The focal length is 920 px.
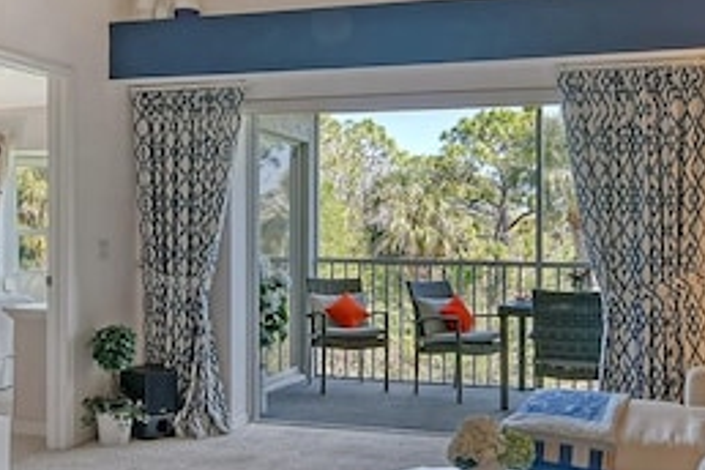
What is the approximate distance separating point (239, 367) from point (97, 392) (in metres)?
0.89

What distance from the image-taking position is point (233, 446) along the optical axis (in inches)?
206

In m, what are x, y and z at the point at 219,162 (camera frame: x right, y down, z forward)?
(-0.80, -0.43, 5.55)

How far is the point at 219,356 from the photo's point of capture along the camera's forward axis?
227 inches

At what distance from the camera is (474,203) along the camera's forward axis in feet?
25.3

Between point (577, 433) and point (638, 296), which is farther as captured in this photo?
point (638, 296)

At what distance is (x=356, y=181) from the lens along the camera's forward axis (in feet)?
26.1

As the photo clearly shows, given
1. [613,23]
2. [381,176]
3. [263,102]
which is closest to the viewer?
[613,23]

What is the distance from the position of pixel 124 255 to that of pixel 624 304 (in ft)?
9.76

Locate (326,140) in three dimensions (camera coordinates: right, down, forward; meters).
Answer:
(-0.23, -0.80, 7.86)

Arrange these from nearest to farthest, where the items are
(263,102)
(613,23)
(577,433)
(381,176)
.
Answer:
(577,433) < (613,23) < (263,102) < (381,176)

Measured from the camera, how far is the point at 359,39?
5164mm

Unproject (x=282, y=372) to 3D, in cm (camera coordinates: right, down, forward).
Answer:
(-55, 108, 720)

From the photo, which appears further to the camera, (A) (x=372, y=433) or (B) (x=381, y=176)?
(B) (x=381, y=176)

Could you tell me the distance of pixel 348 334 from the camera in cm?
675

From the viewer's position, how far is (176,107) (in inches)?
221

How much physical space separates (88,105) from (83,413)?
180 centimetres

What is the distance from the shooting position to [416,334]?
6.73m

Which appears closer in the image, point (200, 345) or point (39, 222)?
point (200, 345)

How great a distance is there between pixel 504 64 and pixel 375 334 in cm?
247

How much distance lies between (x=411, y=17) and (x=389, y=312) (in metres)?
3.13

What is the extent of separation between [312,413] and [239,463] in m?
1.38

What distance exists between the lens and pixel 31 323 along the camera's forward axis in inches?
219
